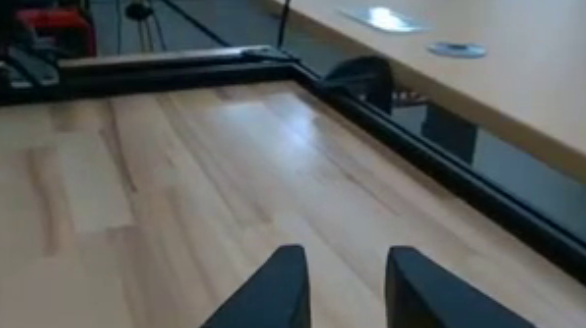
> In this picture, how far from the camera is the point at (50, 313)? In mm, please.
Around 370mm.
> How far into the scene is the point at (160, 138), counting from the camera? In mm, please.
Looks like 623mm.
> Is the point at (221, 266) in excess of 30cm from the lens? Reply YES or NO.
YES
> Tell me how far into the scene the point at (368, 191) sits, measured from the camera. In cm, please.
The depth is 53.1cm.
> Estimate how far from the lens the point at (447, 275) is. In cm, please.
Close to 9.4cm.
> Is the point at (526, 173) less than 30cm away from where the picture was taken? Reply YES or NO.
NO
